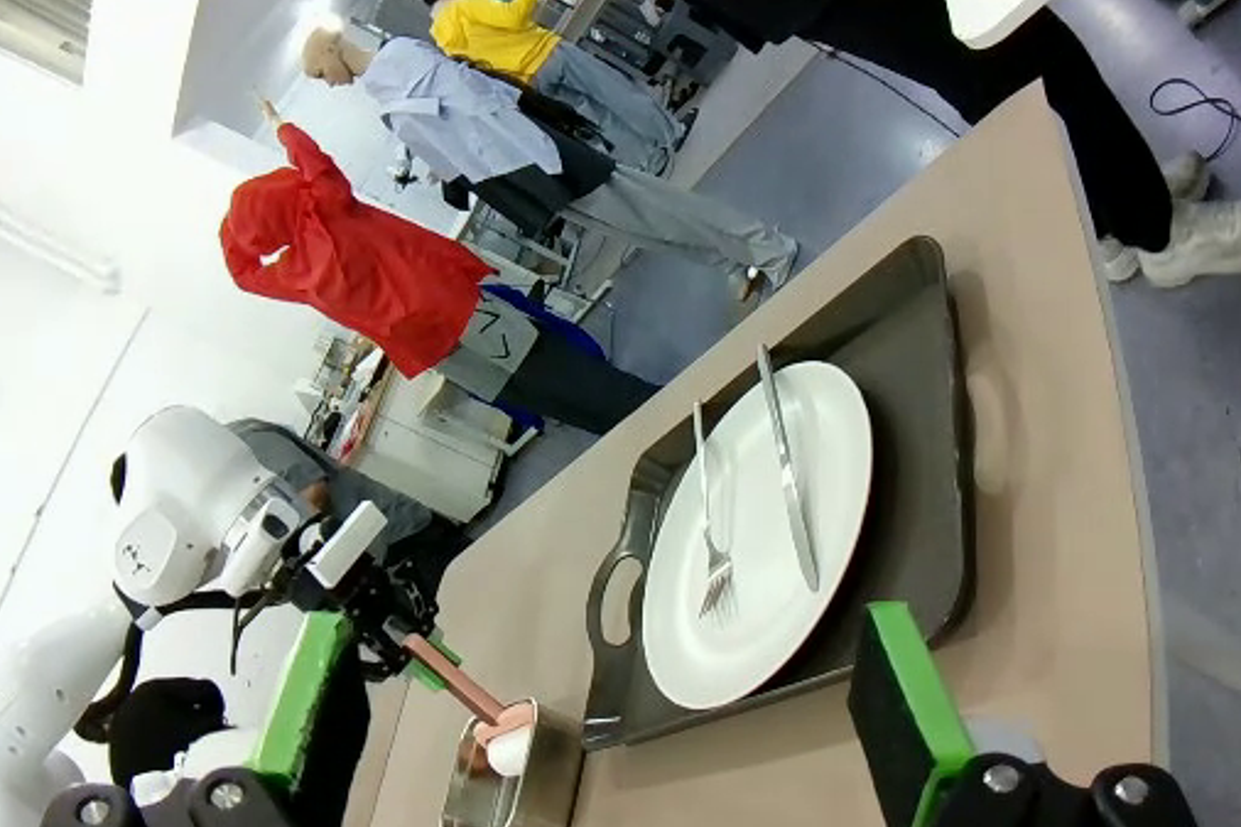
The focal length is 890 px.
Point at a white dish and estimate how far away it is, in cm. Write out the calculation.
Position in the image: (705, 658)
Edge pixels: (675, 702), (840, 371)
Size in the image = √((840 - 675)² + (702 - 371)²) = 370 px
Actual size ≈ 25.4 cm
Distance = focal length × actual size / size in the image = 890 × 25.4 / 370 = 61.1 cm
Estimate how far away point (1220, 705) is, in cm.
99.0
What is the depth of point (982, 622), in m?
0.416
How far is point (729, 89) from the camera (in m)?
4.313
